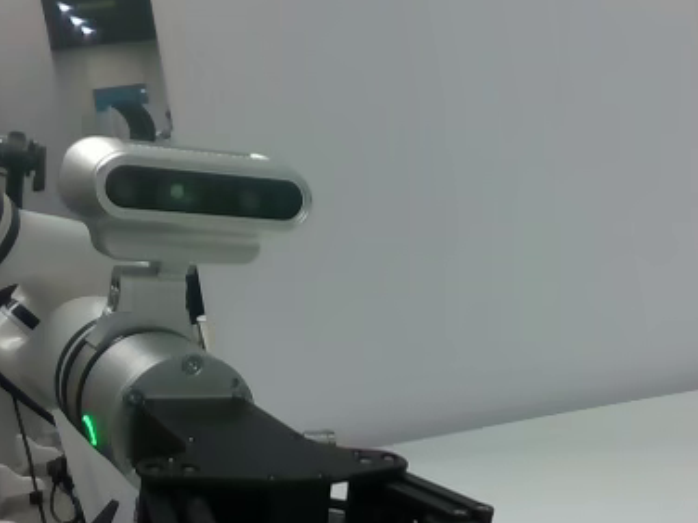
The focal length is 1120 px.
Q1. the depth at the point at 342,368? Round it.
A1. 84 cm

Q2. Between the point at 481,479 and the point at 377,290, which is at greater depth?
A2. the point at 377,290

Q3. Tell me the distance between the camera and the point at 518,4. Round it.
A3. 82 cm

